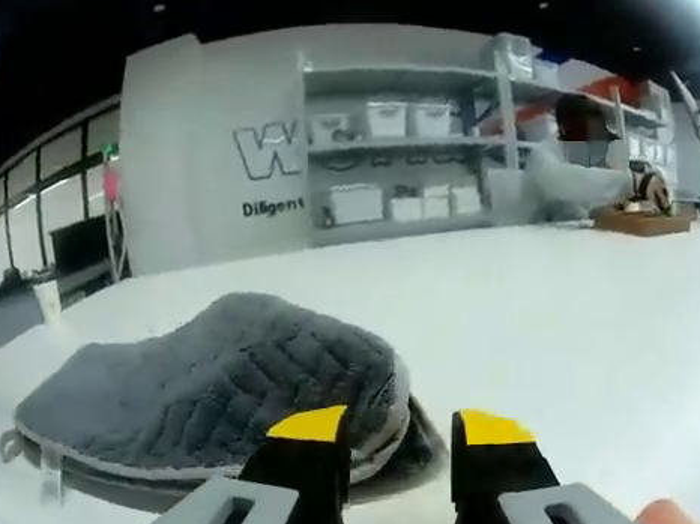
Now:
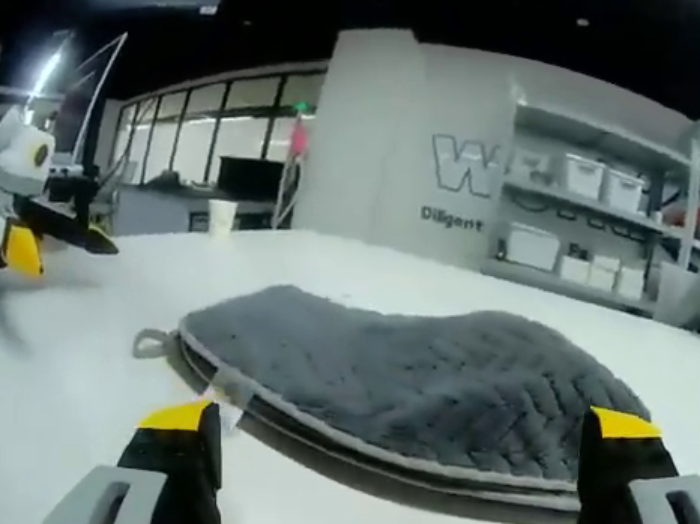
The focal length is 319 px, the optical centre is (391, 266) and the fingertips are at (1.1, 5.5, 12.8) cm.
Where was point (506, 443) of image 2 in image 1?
[221, 434]
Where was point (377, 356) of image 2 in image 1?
[143, 382]
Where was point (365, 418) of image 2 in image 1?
[122, 444]
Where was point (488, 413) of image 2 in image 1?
[197, 409]
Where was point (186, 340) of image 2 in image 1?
[19, 429]
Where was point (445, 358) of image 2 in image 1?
[184, 364]
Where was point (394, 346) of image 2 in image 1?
[154, 367]
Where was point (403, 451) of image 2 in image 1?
[147, 465]
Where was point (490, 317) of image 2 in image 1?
[218, 307]
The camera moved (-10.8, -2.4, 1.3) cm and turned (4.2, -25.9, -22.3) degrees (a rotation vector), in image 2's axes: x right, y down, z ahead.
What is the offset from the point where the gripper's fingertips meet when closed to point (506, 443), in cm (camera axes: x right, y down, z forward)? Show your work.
In image 1: (221, 434)
Lens distortion: too large to triangulate
Depth by eye ≈ 13.8 cm
Right of the camera ≈ 5.9 cm
Down from the camera ≈ 9.1 cm
From the fingertips = (right, down, depth) - fingertips = (5.9, 9.1, 13.8) - (1.1, 5.5, 12.8) = (4.8, 3.6, 1.0) cm
Would closing now pinch that exact spot? no
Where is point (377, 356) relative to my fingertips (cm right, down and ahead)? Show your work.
In image 1: (143, 382)
Lens distortion: too large to triangulate
Depth by eye ≈ 22.2 cm
Right of the camera = (x - centre x) × depth / focal length = (377 - 391) × 22.2 / 319 = -1.0 cm
Down from the camera = (y - centre y) × depth / focal length = (356 - 266) × 22.2 / 319 = 6.3 cm
From the fingertips = (right, down, depth) - fingertips = (-1.0, 6.3, 22.2) - (1.1, 5.5, 12.8) = (-2.1, 0.8, 9.4) cm
Would closing now pinch that exact spot? no
